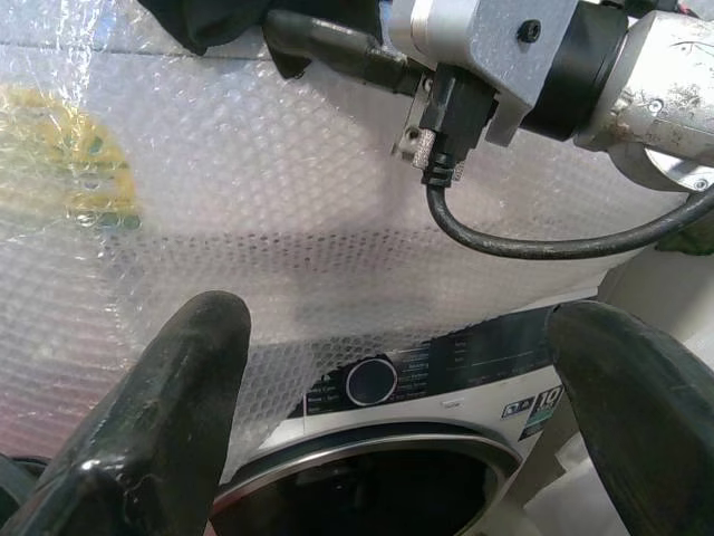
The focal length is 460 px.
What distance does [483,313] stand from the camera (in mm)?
362

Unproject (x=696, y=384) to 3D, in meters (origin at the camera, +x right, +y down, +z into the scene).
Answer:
(0.046, 0.016, 0.061)

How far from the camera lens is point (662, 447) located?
0.063 metres

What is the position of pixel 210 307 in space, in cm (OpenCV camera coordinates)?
(-2.9, 0.7, 8.4)

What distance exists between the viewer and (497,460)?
526 millimetres

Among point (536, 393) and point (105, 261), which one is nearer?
point (105, 261)

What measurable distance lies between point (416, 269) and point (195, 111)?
0.173 m

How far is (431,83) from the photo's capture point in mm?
134

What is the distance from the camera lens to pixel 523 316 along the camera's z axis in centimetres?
44.8

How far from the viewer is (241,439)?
0.372 metres

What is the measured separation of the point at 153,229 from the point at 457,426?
1.241ft

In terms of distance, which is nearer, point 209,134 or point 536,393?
point 209,134

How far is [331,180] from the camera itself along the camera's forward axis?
0.814ft

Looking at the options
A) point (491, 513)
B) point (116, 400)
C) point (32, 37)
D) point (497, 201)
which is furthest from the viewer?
point (491, 513)

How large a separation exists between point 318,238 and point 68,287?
137 mm

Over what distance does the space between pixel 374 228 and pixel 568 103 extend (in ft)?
0.480

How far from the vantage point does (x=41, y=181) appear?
20.6 centimetres

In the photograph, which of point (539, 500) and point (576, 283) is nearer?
point (576, 283)

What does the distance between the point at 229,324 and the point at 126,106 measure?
0.542ft

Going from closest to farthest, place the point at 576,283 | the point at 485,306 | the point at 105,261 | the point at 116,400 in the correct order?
the point at 116,400, the point at 105,261, the point at 485,306, the point at 576,283

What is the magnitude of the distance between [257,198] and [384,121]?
8.0 centimetres

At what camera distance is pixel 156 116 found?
206 millimetres

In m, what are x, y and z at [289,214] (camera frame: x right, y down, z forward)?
(-0.042, -0.033, 0.257)
